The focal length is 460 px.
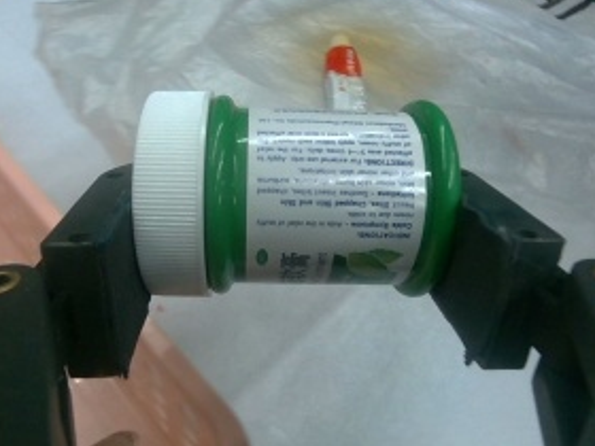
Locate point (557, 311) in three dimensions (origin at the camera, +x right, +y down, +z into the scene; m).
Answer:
(0.034, 0.011, 0.063)

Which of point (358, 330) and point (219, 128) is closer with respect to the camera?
point (219, 128)

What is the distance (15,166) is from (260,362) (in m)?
0.122

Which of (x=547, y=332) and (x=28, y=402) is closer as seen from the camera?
(x=28, y=402)

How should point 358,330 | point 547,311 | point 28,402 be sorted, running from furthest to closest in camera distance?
1. point 358,330
2. point 547,311
3. point 28,402

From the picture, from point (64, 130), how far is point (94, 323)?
0.234m

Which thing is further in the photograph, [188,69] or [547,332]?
[188,69]

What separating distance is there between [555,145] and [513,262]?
0.952 feet

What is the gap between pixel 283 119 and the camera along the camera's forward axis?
0.251ft

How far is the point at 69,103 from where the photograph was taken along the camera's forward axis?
0.273m

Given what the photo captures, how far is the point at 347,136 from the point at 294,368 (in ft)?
0.478

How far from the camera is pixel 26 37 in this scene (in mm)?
306

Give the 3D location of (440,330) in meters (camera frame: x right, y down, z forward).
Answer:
(0.066, 0.050, 0.221)

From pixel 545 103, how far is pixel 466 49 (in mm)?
71

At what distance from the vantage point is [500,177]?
0.944ft

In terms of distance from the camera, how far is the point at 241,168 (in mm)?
71

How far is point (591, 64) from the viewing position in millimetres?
373

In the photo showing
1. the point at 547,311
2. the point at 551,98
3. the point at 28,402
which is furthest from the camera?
the point at 551,98

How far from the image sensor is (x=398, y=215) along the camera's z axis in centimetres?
7.3

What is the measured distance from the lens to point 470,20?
390mm

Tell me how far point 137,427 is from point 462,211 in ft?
0.507

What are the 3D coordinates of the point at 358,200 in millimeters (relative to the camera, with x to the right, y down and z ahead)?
(9, -3, 72)

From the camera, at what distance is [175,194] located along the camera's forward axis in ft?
0.226
